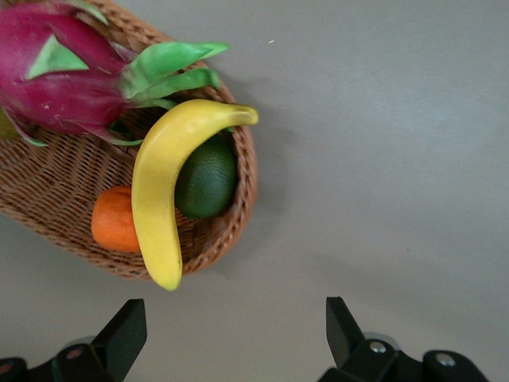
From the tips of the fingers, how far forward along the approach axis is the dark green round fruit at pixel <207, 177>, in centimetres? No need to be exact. about 13 cm
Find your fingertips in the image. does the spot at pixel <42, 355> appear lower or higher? lower
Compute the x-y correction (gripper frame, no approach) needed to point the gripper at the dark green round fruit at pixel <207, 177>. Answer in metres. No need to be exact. left: 0.03 m; up: 0.06 m
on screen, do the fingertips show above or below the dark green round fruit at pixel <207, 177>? below
